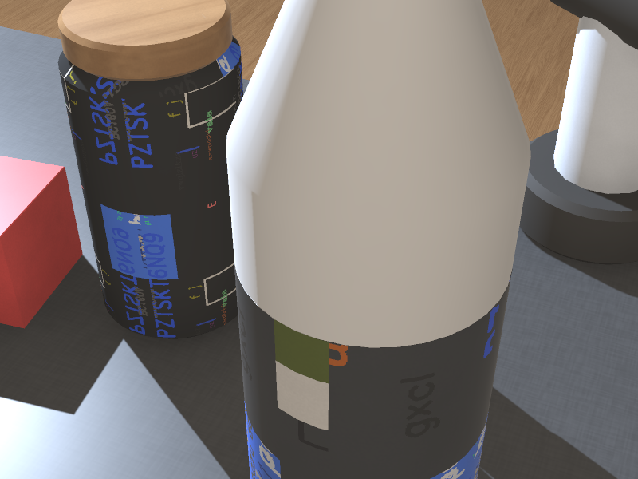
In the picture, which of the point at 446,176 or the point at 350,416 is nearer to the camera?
the point at 446,176

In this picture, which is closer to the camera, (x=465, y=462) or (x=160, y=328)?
(x=465, y=462)

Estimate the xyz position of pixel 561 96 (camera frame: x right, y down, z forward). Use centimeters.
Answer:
(55.1, -32.6, 208.8)

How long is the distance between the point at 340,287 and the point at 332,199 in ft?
0.075

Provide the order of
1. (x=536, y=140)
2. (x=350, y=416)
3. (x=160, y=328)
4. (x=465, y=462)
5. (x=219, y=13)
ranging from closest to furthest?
(x=350, y=416) → (x=465, y=462) → (x=219, y=13) → (x=160, y=328) → (x=536, y=140)

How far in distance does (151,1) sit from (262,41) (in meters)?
1.978

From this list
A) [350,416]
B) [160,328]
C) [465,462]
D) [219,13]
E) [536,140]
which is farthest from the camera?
[536,140]

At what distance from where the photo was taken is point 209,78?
1.186ft

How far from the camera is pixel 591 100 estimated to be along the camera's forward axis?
1.474 feet

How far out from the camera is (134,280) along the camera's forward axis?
1.349 ft

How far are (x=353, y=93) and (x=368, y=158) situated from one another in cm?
1.4

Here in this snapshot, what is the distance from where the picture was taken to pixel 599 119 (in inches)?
17.73

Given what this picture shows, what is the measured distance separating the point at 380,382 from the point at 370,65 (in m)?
0.082

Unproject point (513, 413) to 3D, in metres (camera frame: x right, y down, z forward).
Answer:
(0.085, 0.076, 0.402)

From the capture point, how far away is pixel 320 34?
7.66 inches

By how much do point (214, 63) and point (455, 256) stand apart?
7.36 inches

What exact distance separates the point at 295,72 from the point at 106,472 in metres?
0.236

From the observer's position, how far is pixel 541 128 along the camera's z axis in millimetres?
1975

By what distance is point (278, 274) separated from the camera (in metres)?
0.220

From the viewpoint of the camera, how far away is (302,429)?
0.817 ft

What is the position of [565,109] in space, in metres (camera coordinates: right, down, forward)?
(0.127, -0.067, 0.472)

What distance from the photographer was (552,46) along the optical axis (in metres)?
2.284
